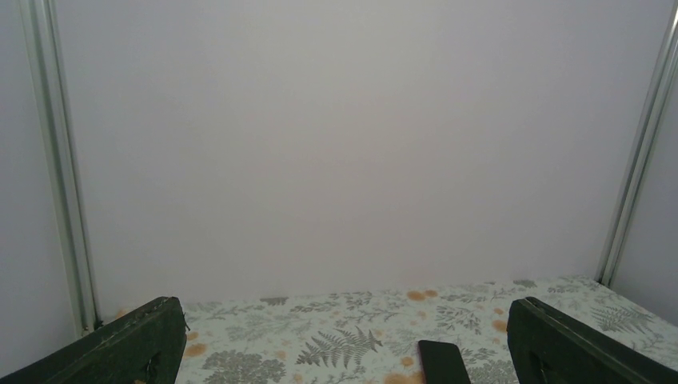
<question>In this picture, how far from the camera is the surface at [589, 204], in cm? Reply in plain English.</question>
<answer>From where the picture was taken, the surface at [589, 204] is about 84.0cm away.</answer>
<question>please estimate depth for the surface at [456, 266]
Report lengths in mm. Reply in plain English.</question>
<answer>The distance from the camera to the surface at [456, 266] is 810mm.</answer>
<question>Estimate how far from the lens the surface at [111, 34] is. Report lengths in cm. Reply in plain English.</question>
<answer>The estimated depth of the surface at [111, 34] from the camera is 53.6cm.</answer>
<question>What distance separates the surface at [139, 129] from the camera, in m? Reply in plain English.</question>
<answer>From the viewpoint of this photo, the surface at [139, 129] is 0.583m away.</answer>
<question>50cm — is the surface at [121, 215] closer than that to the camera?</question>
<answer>no</answer>
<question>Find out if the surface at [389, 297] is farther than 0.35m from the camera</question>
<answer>yes</answer>
